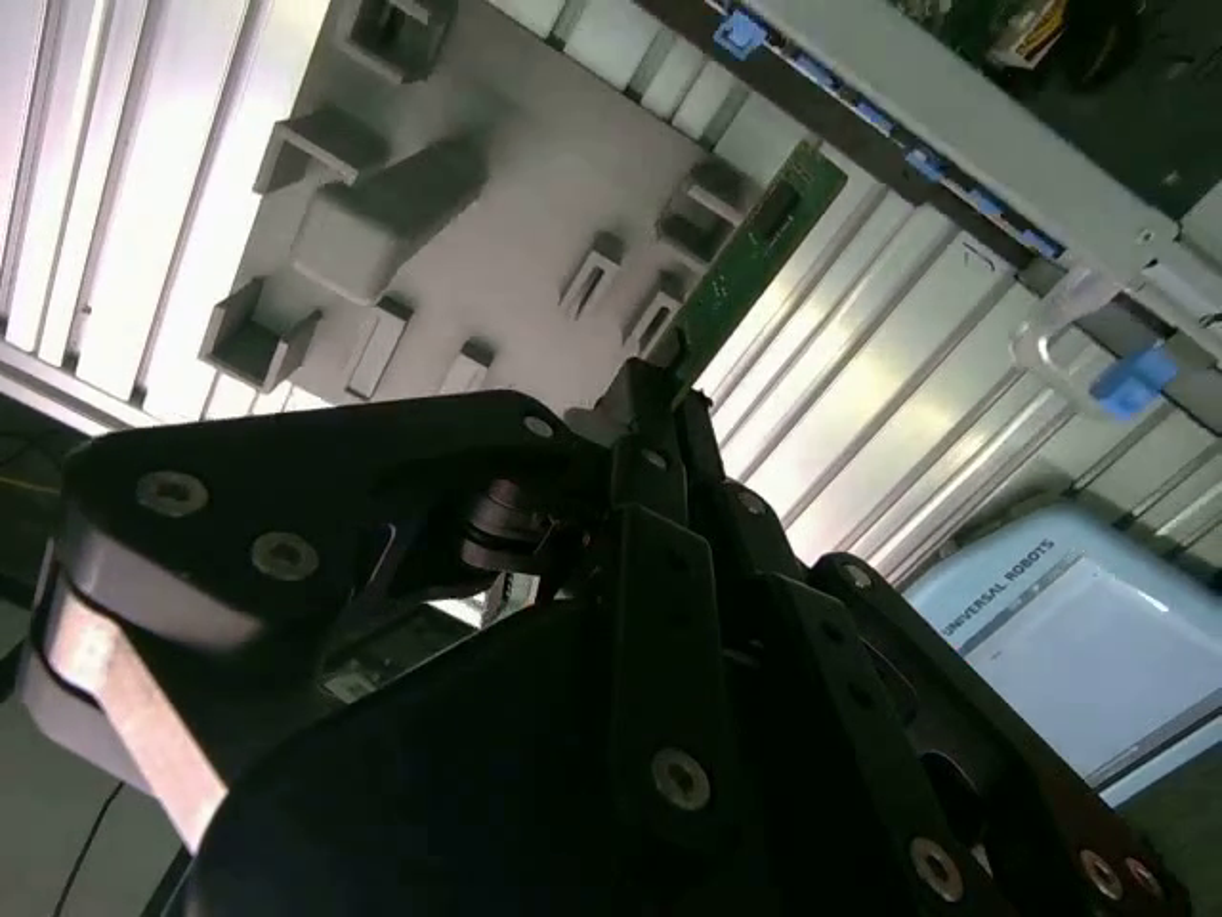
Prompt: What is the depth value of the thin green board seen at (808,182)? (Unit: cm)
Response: Approx. 15.7 cm

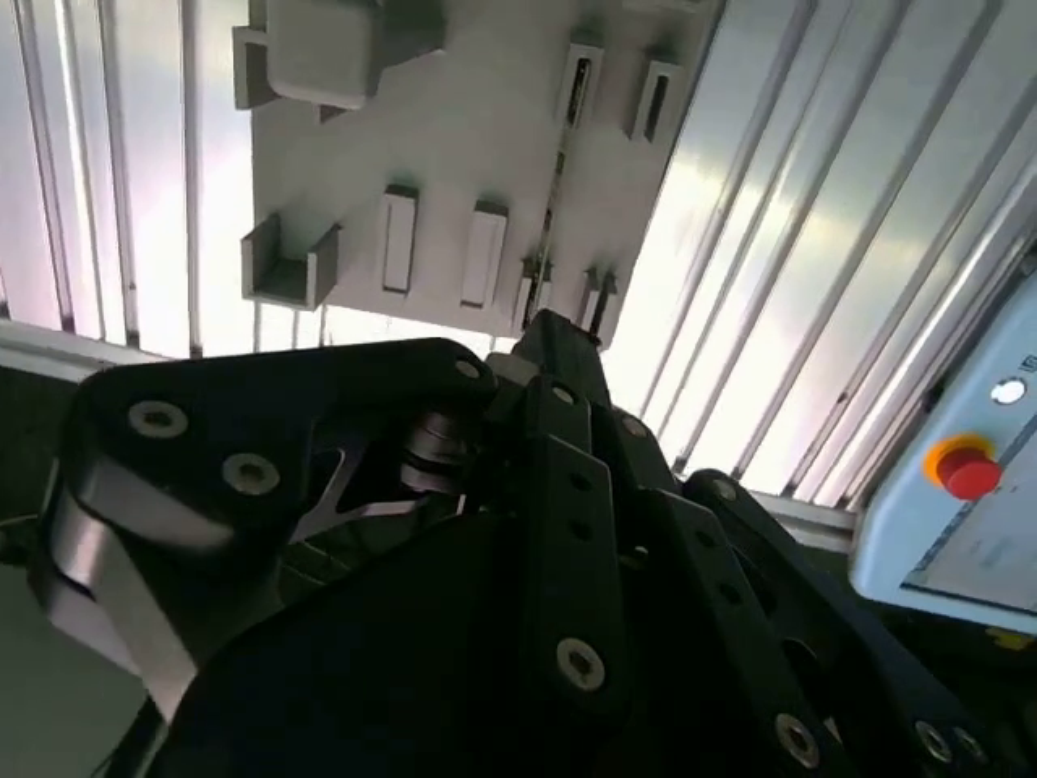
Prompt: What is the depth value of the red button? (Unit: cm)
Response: Approx. 35.3 cm

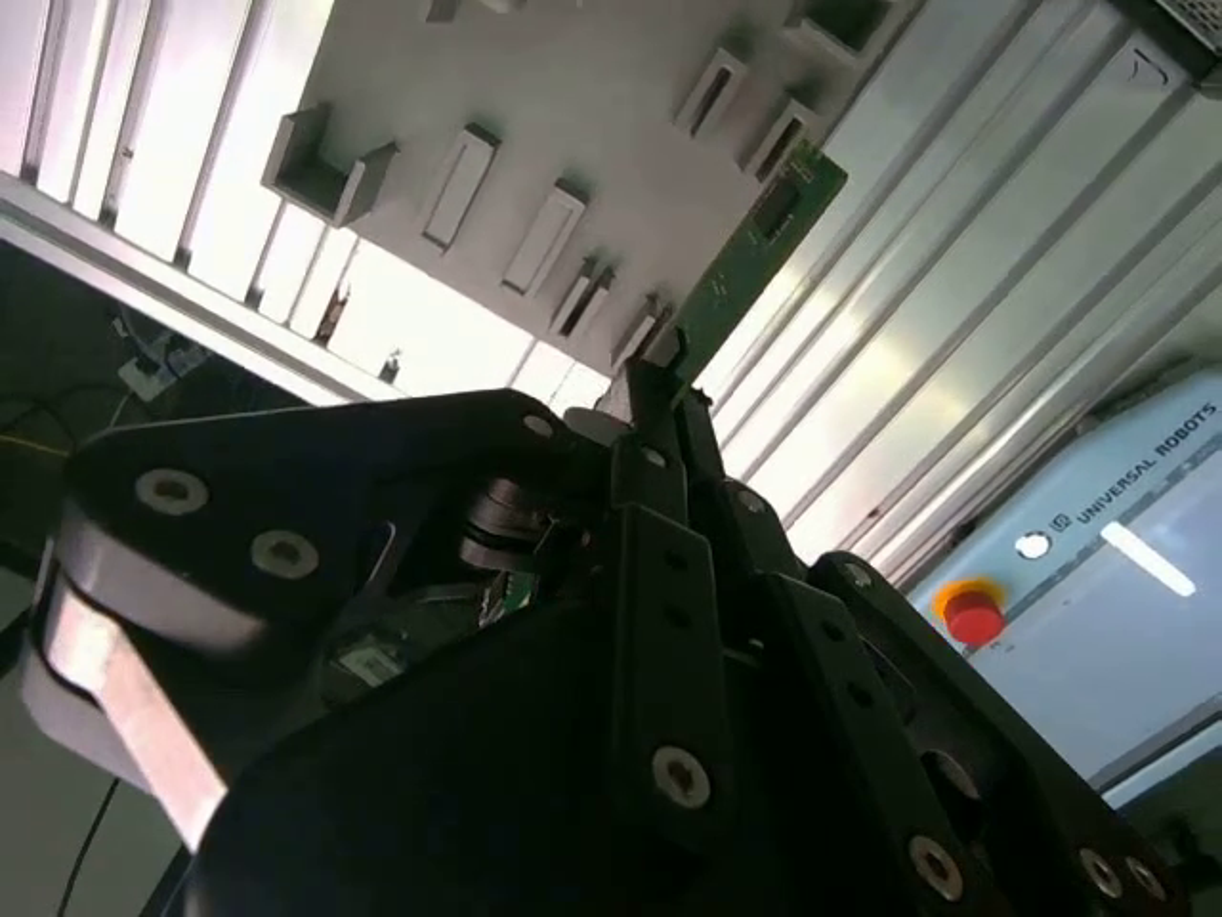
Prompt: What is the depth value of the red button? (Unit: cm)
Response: Approx. 40.5 cm

